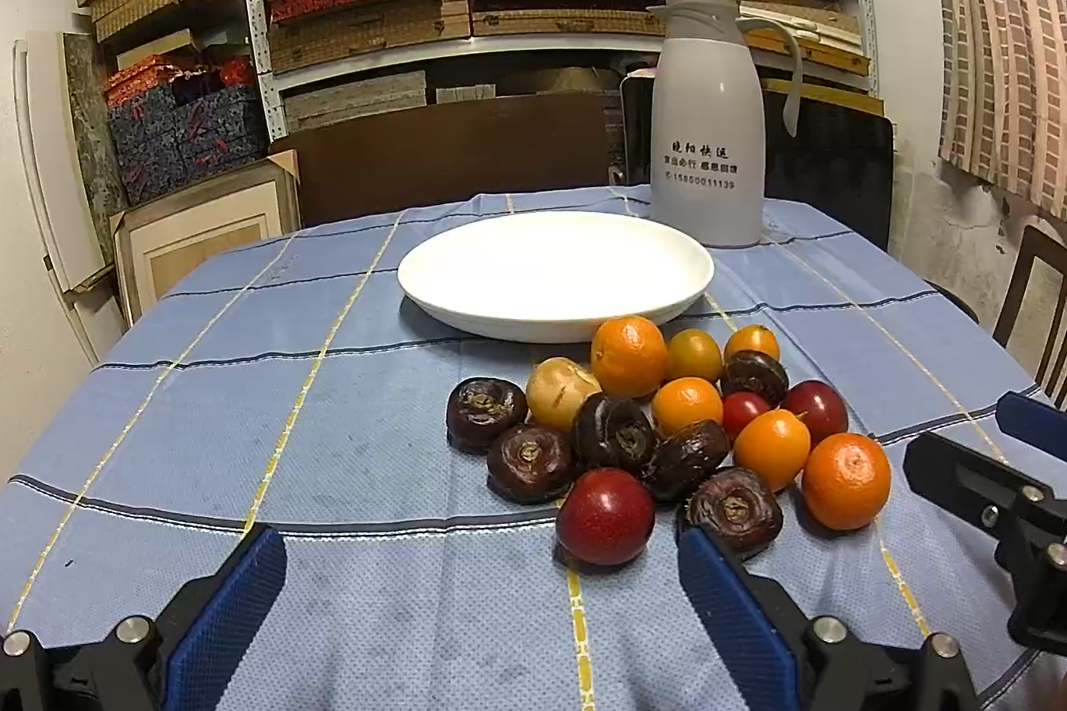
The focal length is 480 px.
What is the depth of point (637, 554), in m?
0.172
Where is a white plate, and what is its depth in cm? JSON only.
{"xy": [528, 277], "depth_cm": 41.4}
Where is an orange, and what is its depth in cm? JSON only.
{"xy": [849, 468], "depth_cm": 16.1}
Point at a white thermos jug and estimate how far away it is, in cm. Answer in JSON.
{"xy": [706, 91], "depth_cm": 38.1}
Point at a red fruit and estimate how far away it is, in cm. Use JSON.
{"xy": [606, 514], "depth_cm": 16.8}
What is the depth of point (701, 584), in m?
0.096
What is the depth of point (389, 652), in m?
0.162
